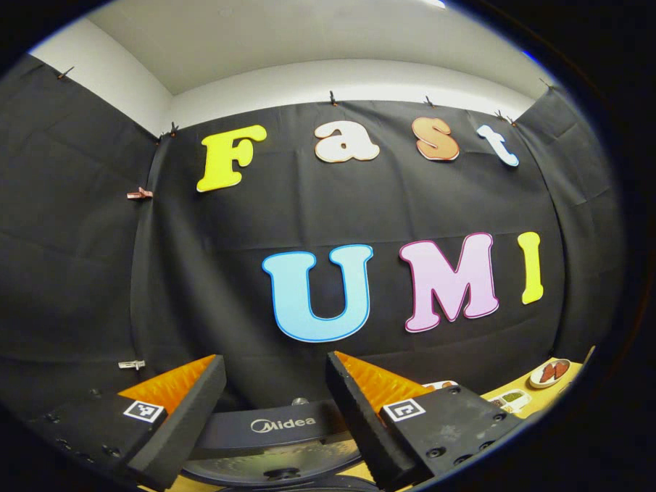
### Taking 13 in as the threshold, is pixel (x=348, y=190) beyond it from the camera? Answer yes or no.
yes

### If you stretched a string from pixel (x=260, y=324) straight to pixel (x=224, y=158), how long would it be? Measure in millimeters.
Somewhere around 710 mm.

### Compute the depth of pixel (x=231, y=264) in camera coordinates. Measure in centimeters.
Maybe 67.6 cm.

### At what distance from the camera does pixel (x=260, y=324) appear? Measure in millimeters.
The depth is 619 mm.

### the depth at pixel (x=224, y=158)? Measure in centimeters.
Pixel (x=224, y=158) sits about 78.4 cm away.

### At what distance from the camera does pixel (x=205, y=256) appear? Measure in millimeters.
Looks like 672 mm.

